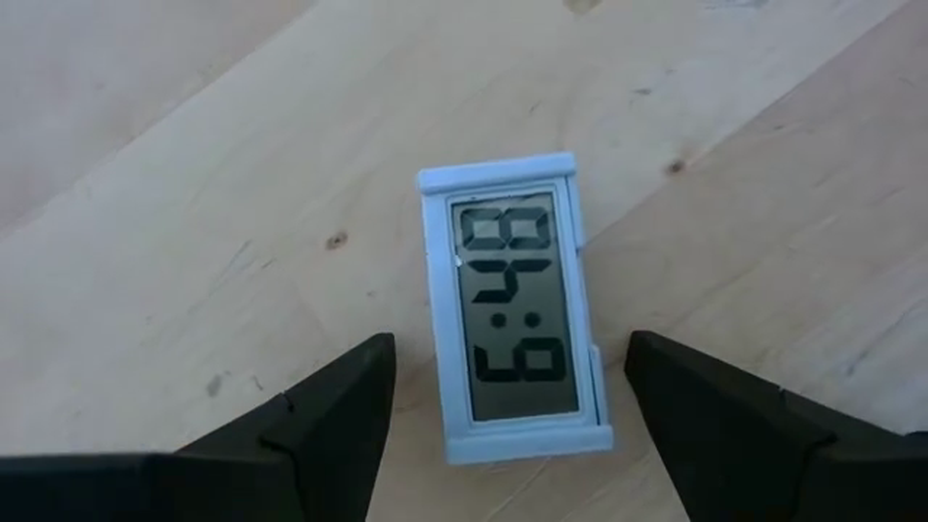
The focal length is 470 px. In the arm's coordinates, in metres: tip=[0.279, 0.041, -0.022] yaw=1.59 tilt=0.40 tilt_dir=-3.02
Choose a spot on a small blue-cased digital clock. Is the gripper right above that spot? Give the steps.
Small blue-cased digital clock: at (519, 364)
Where the gripper would land: (511, 347)
Offset right in the picture ≈ 0.002 m
Offset up in the picture ≈ -0.002 m
Picture right, in the arm's axes = (cos(yaw), sin(yaw)) = (cos(1.59), sin(1.59)) = (-0.019, 1.000)
Picture up, in the arm's axes = (-sin(yaw), cos(yaw)) = (-1.000, -0.019)
Move = offset right × picture right + offset up × picture up = 0.002 × (-0.019, 1.000) + (-0.002) × (-1.000, -0.019) = (0.002, 0.002) m
Goal = tip + move = (0.279, 0.041) + (0.002, 0.002) = (0.281, 0.043) m
Distance to move = √(0.002² + 0.002²) = 0.003 m
Lined up (within 0.02 m)? 0.003 < 0.02, so yes
